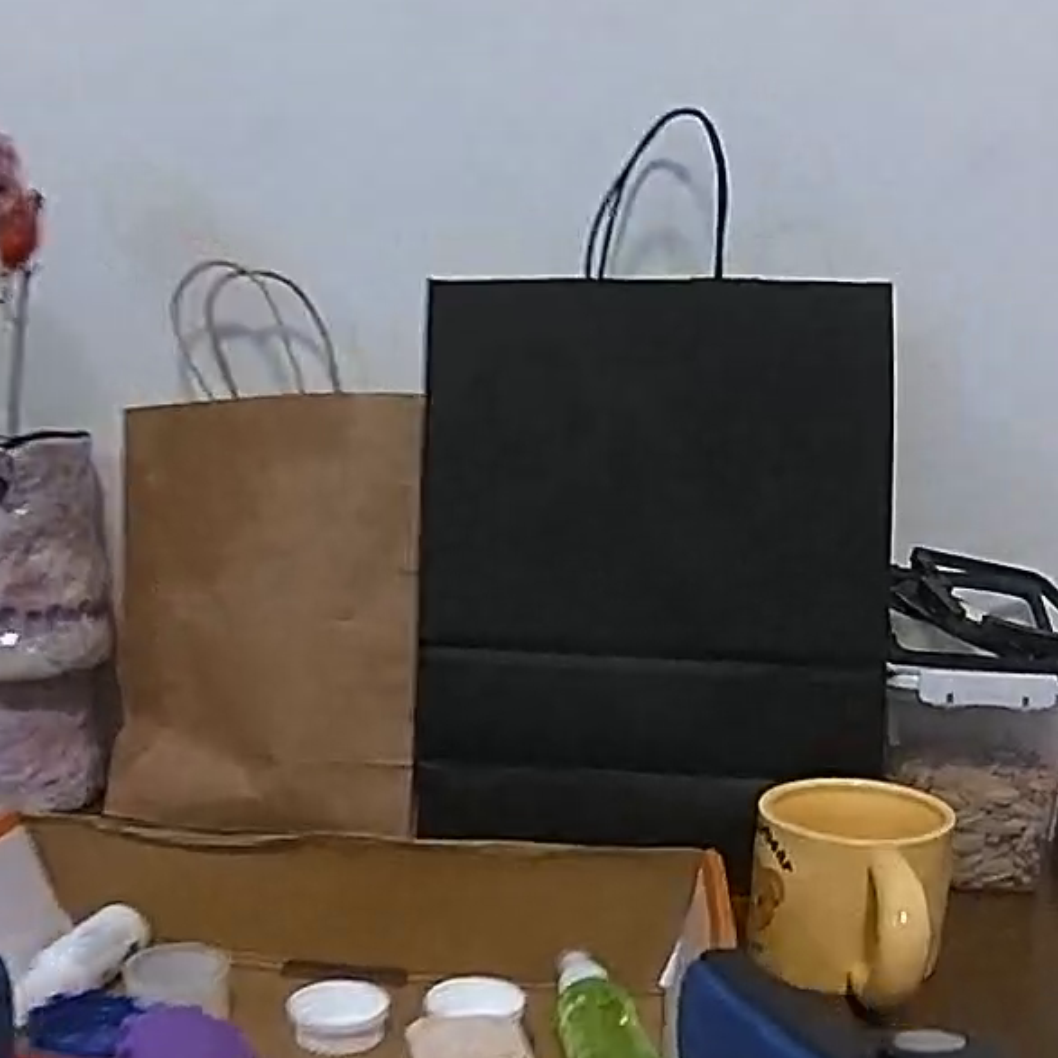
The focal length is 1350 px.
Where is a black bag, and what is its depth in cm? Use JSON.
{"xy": [656, 544], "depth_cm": 69.2}
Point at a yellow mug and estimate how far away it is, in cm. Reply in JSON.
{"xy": [854, 887], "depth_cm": 55.7}
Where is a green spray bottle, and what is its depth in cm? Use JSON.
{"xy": [611, 1049], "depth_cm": 48.2}
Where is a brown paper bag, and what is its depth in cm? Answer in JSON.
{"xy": [268, 616], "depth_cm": 81.0}
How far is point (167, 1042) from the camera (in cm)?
48.8
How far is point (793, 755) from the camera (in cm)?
68.3
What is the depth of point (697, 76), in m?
0.74
